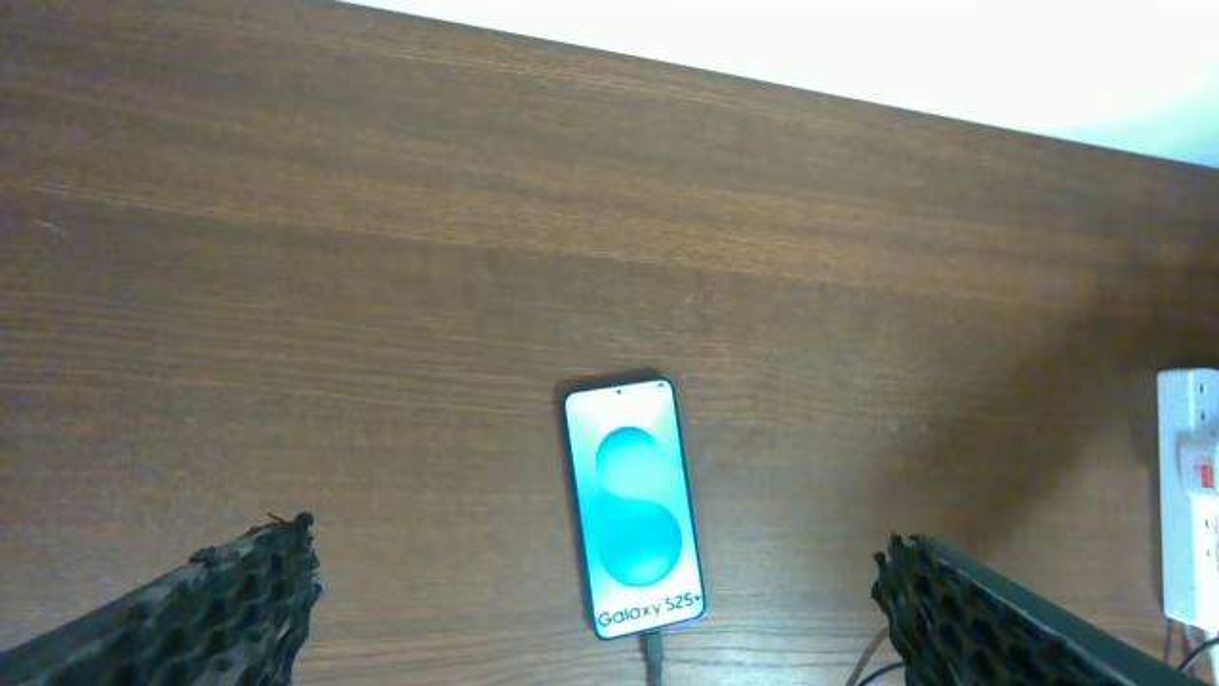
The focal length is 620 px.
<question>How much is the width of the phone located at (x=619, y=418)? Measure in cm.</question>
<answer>Maybe 7 centimetres.</answer>
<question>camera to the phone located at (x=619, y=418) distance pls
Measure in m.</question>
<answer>The depth is 0.40 metres.</answer>
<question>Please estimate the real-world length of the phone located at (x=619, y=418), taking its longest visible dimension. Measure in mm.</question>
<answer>About 155 millimetres, I think.</answer>
